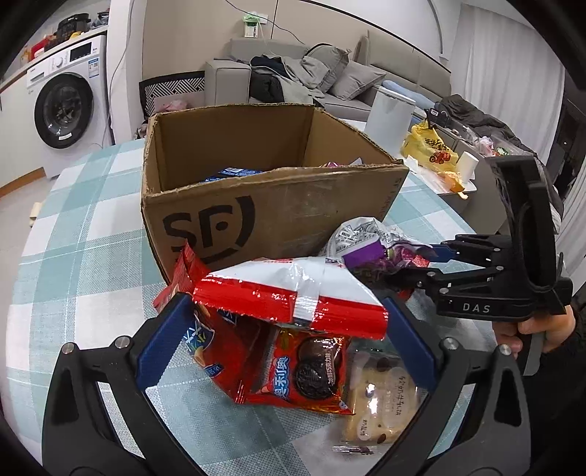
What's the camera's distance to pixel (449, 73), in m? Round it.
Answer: around 2.54 meters
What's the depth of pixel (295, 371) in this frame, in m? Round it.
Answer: around 0.15 meters
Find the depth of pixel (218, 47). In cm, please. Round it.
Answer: around 160 centimeters
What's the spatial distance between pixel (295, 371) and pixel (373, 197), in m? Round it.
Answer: around 0.18 meters
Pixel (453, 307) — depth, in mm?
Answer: around 150 millimeters
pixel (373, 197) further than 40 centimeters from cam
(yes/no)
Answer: no
